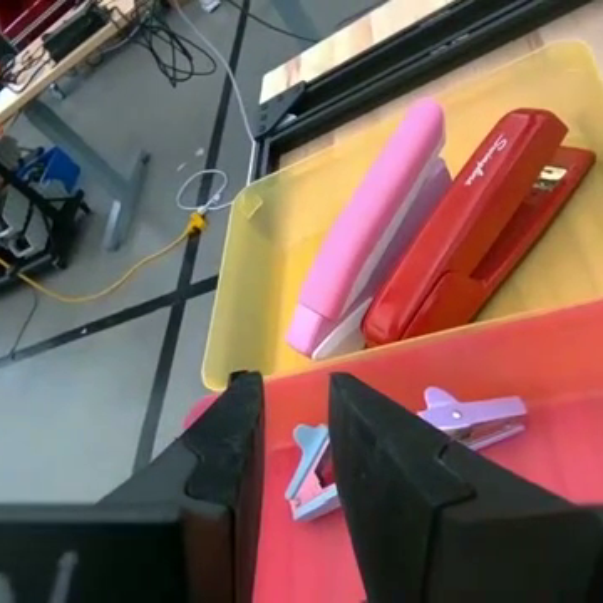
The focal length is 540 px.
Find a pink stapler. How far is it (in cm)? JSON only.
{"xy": [399, 193], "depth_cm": 33.2}
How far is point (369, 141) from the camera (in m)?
0.387
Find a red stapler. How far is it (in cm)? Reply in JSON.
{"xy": [521, 175], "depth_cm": 30.2}
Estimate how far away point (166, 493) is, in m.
0.061
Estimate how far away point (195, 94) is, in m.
3.151
